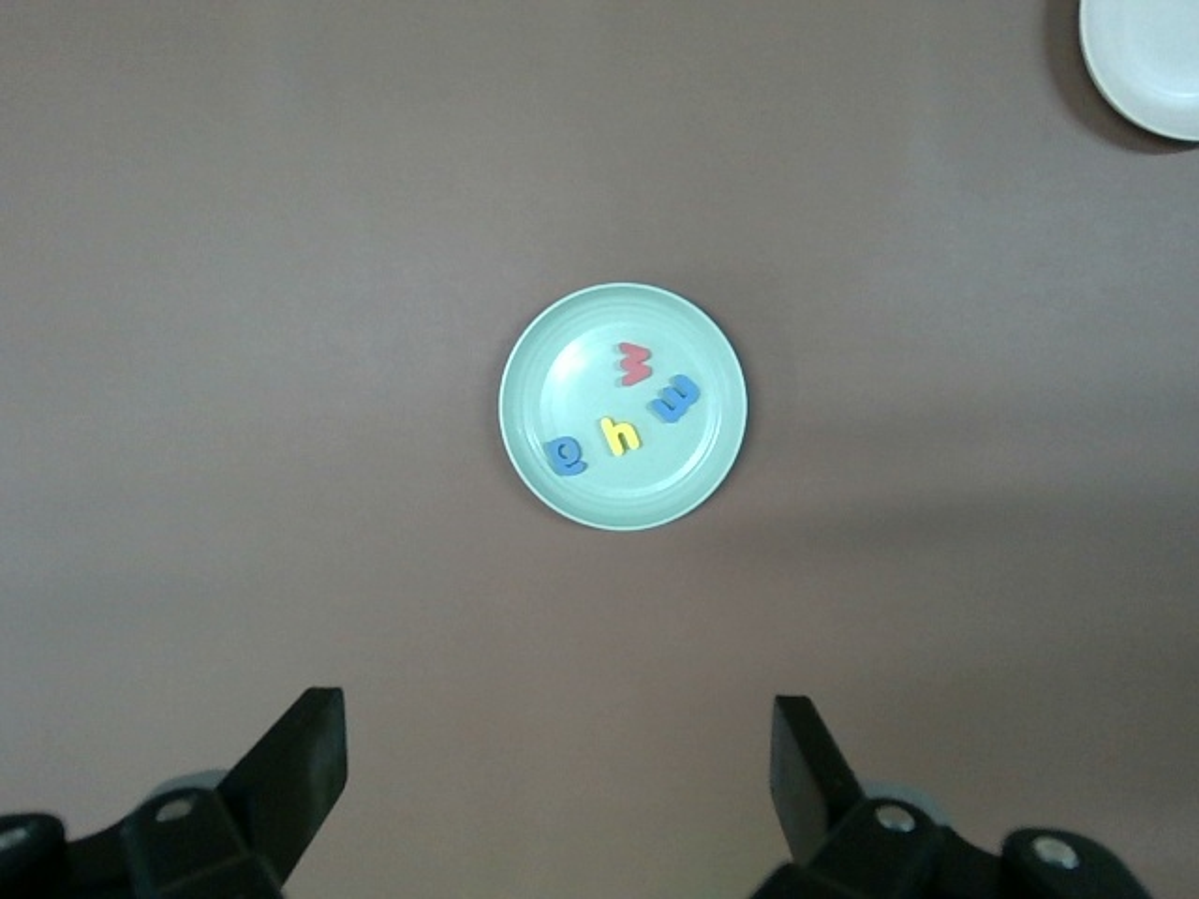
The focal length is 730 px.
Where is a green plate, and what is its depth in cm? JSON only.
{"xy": [622, 388], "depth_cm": 60.6}
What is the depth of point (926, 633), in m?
0.629
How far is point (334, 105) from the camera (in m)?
0.592
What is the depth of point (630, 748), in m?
0.652
